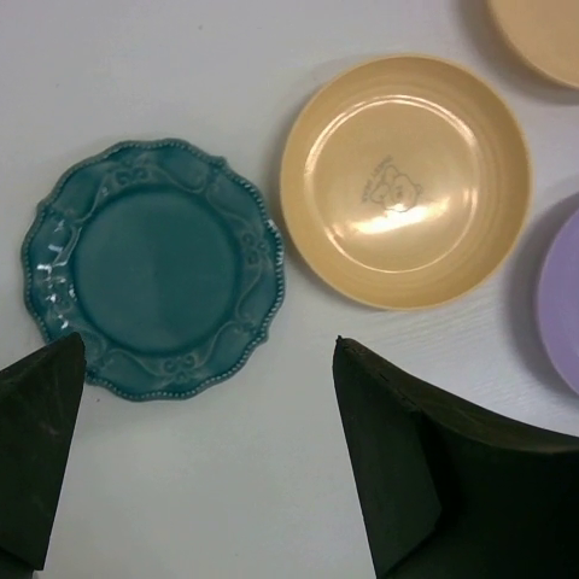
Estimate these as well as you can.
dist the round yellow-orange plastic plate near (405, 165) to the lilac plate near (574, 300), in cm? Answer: roughly 18.2 centimeters
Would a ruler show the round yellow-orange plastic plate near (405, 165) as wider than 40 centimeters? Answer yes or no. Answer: no
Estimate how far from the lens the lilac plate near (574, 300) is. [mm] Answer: roughly 390 millimeters
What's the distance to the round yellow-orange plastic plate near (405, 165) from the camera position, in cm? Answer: roughly 38.4 centimeters
